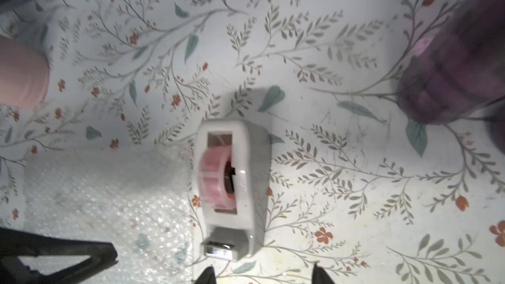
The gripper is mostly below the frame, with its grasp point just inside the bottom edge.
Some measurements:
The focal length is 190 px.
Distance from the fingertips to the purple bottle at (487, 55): 14 cm.
